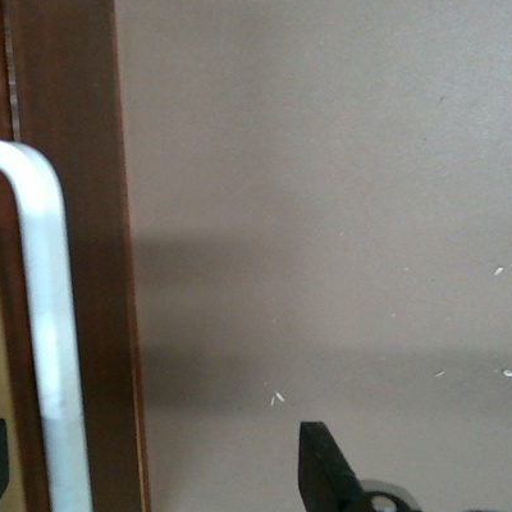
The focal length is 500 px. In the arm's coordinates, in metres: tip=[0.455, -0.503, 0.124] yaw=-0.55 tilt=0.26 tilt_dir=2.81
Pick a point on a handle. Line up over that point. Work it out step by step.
Handle: pixel (36, 188)
Going straight down, the gripper lands at: (225, 333)
Offset right in the image ≈ -0.024 m
Offset up in the image ≈ 0.086 m
Image right, in the arm's axes = (cos(yaw), sin(yaw)) = (cos(-0.55), sin(-0.55)) = (0.853, -0.523)
Image up, in the arm's axes = (-sin(yaw), cos(yaw)) = (0.523, 0.853)
Move = offset right × image right + offset up × image up = -0.024 × (0.853, -0.523) + 0.086 × (0.523, 0.853) = (0.025, 0.086) m
Goal = tip + move = (0.455, -0.503) + (0.025, 0.086) = (0.480, -0.417) m
Length of the move = √(0.025² + 0.086²) = 0.090 m
Lined up to begin with (within 0.02 m)? 0.090 ≥ 0.02, so no
